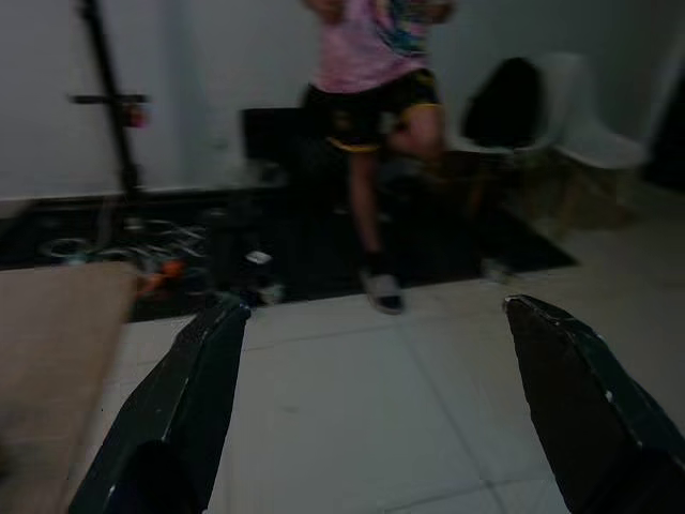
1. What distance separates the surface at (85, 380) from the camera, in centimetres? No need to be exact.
31 centimetres.
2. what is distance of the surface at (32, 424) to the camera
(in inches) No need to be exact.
11 inches.
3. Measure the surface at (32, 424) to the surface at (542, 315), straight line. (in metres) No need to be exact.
0.32 metres.
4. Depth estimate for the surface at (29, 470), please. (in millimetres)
251 millimetres.
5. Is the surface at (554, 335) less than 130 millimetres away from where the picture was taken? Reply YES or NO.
YES.
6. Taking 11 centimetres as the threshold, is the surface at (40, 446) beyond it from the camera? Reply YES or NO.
YES.
